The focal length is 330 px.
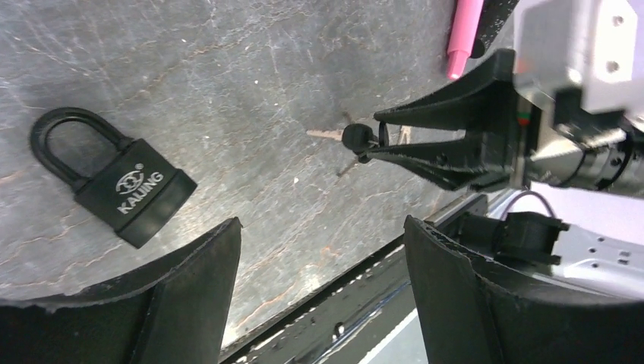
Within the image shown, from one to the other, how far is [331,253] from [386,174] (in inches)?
4.81

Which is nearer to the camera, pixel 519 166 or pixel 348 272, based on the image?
pixel 519 166

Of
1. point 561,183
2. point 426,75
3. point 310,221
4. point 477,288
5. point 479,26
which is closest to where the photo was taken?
point 477,288

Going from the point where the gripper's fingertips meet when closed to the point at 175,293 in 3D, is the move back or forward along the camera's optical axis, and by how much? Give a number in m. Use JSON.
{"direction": "back", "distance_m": 0.067}

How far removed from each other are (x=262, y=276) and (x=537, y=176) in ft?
0.77

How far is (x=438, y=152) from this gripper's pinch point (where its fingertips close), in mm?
115

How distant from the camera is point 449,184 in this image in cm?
26.8

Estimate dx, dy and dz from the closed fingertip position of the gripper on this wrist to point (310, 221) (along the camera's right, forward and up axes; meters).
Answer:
(-0.015, 0.188, -0.020)

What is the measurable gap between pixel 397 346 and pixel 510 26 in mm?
603

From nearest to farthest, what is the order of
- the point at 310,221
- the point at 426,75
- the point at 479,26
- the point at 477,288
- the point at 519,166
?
the point at 477,288 → the point at 519,166 → the point at 310,221 → the point at 426,75 → the point at 479,26

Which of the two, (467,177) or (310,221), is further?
(310,221)

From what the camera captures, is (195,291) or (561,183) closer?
(195,291)

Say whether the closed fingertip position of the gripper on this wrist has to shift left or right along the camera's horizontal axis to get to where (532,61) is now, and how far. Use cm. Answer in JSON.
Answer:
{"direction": "right", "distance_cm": 8.8}

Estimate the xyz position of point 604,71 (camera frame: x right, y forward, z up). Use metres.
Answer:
(0.102, 0.120, 0.041)

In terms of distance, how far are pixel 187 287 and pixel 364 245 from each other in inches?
12.77

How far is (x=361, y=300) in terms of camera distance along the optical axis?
0.41m

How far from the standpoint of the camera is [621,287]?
37.4cm

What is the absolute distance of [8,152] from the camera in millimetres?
181

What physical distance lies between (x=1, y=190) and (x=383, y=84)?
0.34 meters

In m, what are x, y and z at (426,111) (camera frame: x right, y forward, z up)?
(0.073, 0.242, 0.054)

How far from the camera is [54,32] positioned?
187 mm

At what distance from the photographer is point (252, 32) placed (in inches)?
10.60

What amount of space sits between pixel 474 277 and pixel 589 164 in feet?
0.57

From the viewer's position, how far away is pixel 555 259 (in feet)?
1.36

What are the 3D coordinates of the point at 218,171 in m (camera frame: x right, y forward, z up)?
(-0.088, 0.264, 0.010)

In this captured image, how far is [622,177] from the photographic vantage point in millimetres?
197

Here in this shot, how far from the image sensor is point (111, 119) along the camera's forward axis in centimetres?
21.1
